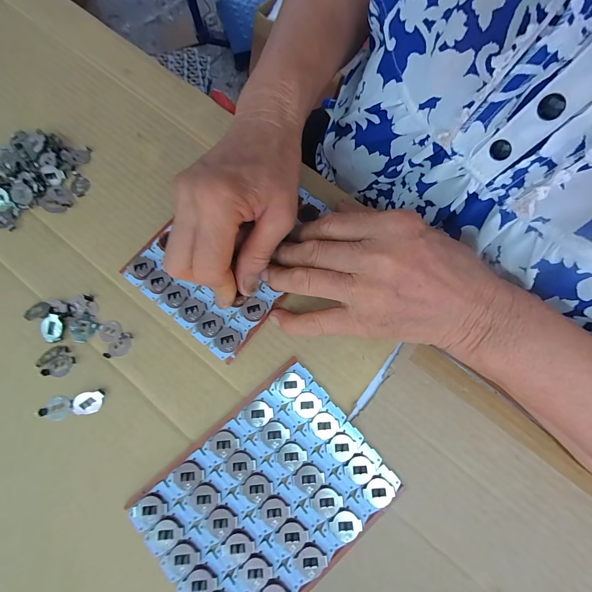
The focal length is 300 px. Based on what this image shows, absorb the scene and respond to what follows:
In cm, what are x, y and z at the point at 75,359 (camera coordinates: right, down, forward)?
(-16.4, 4.7, 22.5)

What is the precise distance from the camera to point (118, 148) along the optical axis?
0.887 feet

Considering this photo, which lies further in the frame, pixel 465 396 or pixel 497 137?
pixel 465 396

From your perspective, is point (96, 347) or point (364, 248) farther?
point (96, 347)

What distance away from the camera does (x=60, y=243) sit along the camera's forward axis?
24.8cm

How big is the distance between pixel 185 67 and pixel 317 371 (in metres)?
0.629

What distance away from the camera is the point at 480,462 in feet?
0.691

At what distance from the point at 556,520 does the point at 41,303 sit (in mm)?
396

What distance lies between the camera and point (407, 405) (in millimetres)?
220

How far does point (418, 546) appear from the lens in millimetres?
198

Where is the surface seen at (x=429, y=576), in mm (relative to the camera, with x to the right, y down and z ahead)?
(86, 180, 194)

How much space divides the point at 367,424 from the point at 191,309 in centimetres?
15.5

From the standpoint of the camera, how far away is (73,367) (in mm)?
223

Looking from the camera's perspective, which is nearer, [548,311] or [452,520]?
[548,311]

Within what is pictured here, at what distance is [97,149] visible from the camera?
269mm

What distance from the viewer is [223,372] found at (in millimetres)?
225

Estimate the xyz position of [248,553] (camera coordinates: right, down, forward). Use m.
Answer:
(-0.030, 0.165, 0.194)

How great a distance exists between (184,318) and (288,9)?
24.8 centimetres

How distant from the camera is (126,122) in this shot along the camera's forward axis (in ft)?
0.904

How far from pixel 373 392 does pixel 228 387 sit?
0.349 feet

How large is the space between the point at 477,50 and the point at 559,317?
0.157m
